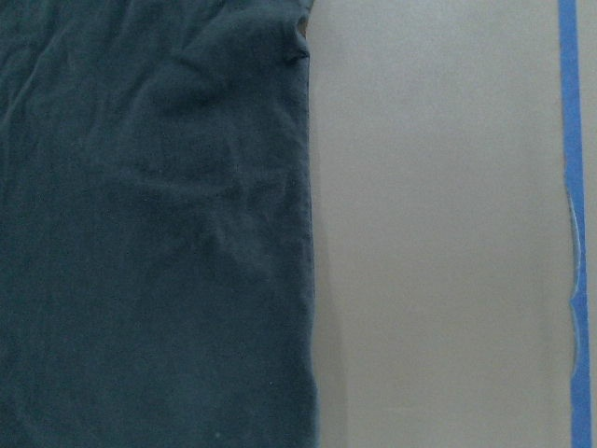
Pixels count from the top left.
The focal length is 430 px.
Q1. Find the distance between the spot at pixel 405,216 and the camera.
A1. 24.5 cm

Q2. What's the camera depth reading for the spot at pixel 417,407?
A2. 23.4 cm

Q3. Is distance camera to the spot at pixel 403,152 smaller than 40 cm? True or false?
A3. true

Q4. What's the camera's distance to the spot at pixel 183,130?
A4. 26.4 cm

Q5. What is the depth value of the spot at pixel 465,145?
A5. 24.5 cm

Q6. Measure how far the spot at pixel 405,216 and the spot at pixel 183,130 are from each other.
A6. 14.3 cm

